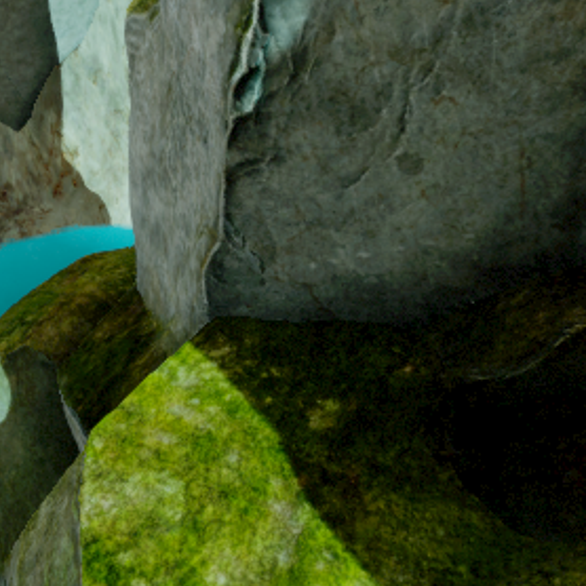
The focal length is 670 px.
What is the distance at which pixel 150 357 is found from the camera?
591 centimetres

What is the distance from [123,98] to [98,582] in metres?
21.7

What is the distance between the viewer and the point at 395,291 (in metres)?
4.71

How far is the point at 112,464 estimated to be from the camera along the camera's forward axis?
156 inches

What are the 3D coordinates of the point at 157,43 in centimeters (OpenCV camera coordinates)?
(-119, -209, 590)

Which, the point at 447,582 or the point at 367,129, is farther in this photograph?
the point at 367,129

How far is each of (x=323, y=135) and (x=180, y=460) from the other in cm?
208

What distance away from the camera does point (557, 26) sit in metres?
3.64

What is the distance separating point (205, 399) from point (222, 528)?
972 millimetres

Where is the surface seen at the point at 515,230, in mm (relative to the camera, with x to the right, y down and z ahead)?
(1241, -326, 4332)

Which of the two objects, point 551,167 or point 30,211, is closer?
point 551,167

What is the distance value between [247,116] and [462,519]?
100 inches

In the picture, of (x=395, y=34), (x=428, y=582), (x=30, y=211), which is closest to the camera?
(x=428, y=582)

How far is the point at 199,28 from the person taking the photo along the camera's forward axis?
4416 millimetres

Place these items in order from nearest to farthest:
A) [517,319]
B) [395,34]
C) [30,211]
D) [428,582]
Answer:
[428,582] → [395,34] → [517,319] → [30,211]

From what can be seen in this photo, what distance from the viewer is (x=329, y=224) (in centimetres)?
446

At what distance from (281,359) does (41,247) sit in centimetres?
1917

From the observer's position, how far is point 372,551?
11.9 feet

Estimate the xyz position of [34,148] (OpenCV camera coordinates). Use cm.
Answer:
(-876, -484, 2225)

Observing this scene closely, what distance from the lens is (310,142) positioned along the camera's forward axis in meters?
4.13

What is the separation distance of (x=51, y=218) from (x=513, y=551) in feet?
69.9

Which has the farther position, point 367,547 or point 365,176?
point 365,176

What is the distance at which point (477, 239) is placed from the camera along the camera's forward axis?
4.40 metres
